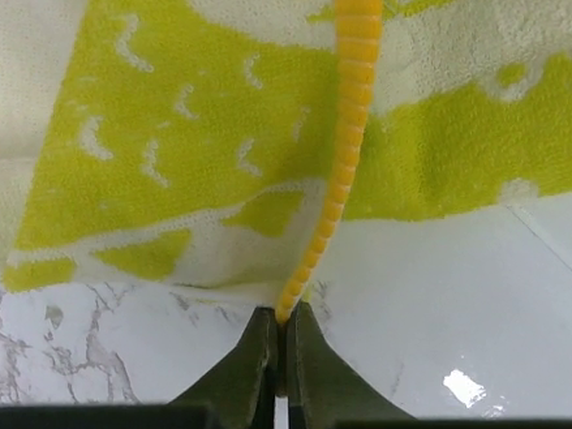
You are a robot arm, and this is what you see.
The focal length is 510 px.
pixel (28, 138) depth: 6.4 inches
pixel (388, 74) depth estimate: 5.0 inches
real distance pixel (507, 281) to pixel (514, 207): 0.8 inches
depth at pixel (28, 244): 5.2 inches
